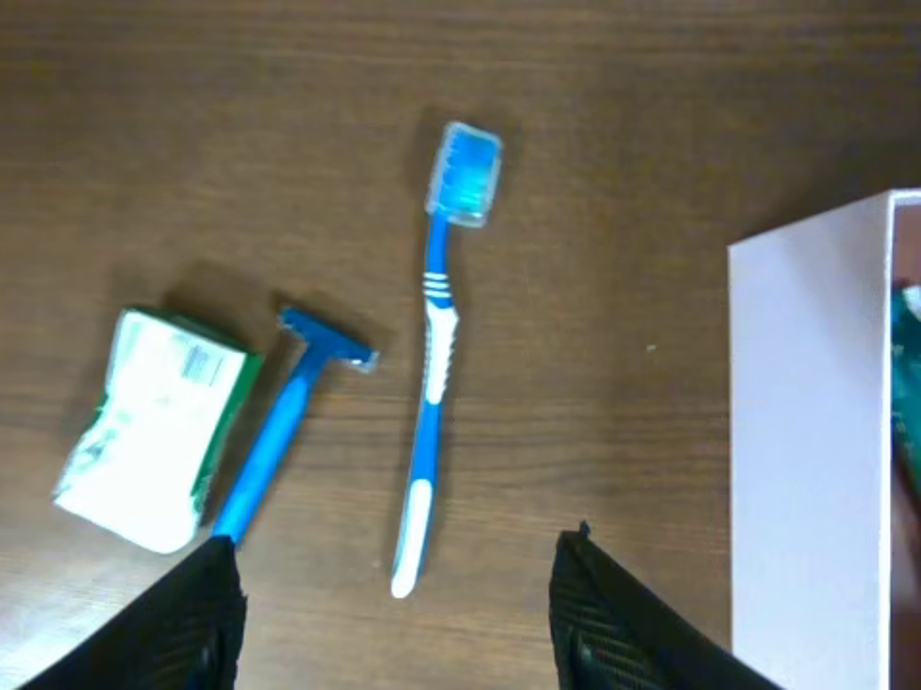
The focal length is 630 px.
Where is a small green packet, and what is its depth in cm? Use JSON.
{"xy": [183, 372], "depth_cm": 23.7}
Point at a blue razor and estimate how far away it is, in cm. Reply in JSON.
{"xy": [329, 345], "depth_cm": 24.7}
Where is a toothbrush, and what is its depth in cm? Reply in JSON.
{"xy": [469, 156], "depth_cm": 23.9}
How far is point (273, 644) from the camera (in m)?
0.27
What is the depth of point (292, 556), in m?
0.26
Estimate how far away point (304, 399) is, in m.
0.24
